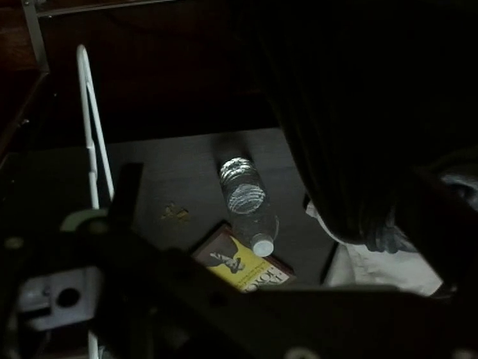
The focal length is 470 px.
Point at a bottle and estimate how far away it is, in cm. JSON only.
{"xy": [253, 219], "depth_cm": 68.7}
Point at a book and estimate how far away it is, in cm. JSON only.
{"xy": [251, 271], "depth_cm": 86.2}
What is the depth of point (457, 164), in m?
0.473
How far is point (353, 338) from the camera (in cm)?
8.4
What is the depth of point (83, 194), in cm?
79.8
